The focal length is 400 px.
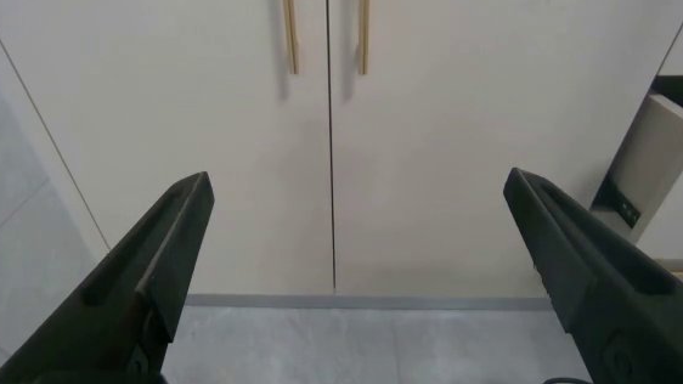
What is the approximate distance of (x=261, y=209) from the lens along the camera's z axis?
63.5 centimetres

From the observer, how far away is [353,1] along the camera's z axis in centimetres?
44.7

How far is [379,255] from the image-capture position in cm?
70.1

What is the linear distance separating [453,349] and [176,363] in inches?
21.90

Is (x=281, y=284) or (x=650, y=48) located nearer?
(x=650, y=48)

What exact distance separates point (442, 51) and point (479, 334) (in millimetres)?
598

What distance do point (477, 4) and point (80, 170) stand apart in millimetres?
595

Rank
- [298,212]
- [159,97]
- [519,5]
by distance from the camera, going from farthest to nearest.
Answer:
[298,212] > [159,97] > [519,5]

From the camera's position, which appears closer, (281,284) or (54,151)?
(54,151)

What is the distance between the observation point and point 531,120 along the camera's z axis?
536 millimetres

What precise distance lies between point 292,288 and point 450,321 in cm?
35.0

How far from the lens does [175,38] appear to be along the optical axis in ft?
1.55

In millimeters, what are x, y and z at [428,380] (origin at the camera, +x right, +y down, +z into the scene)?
(164, 360, 744)

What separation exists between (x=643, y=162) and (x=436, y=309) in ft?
1.58

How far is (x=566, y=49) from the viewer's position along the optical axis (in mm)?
477

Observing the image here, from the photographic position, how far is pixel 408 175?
1.942 feet

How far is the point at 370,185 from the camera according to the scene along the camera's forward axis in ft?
1.98

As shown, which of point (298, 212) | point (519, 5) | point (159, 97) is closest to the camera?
point (519, 5)

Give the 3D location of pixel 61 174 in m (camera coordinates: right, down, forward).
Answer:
(-0.432, -0.027, 0.594)

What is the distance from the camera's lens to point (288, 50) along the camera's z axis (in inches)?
18.02

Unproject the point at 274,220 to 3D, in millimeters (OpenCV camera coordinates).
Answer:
(-112, 48, 648)

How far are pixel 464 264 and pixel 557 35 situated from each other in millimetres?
397

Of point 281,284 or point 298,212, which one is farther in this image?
point 281,284
